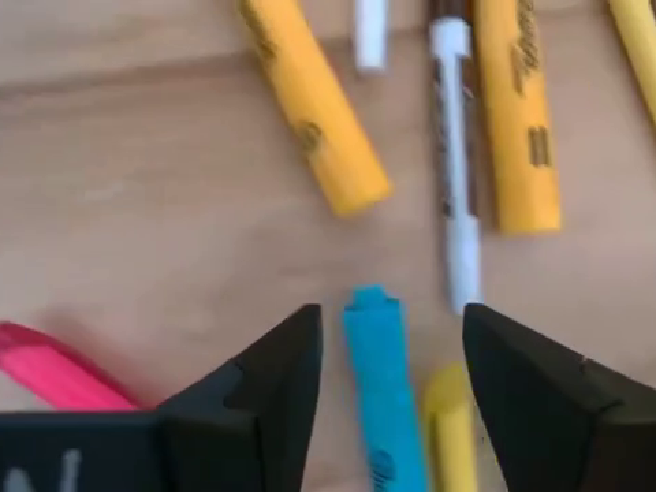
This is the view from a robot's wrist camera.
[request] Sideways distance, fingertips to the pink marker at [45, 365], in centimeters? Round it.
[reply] Left 10cm
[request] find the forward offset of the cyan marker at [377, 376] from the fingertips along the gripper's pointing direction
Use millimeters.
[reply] 12mm
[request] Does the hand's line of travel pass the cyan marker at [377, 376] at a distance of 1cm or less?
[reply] No
